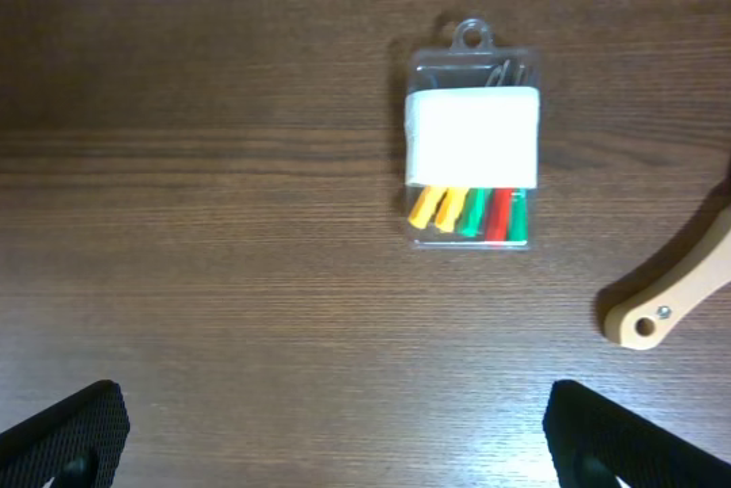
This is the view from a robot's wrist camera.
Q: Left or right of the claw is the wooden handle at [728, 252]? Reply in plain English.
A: Right, that's it.
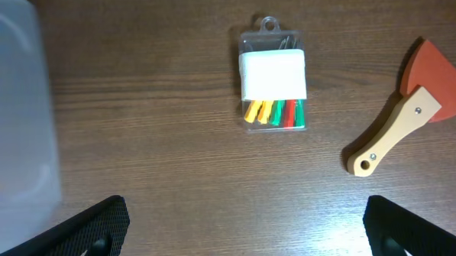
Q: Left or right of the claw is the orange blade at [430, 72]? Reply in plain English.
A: Right, that's it.
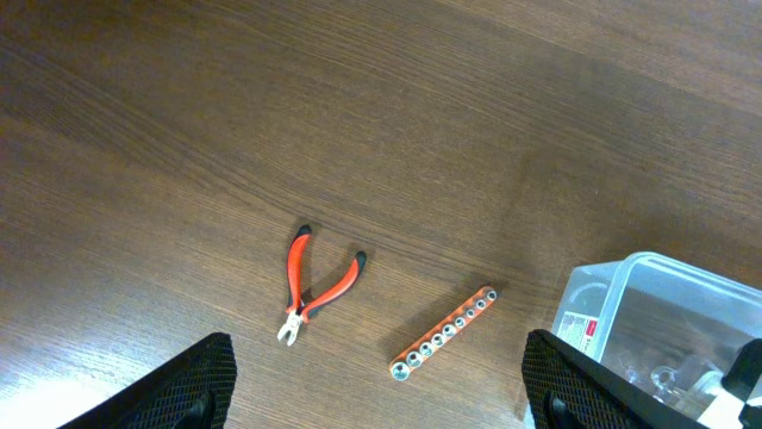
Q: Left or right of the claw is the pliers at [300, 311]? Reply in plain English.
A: Left, that's it.
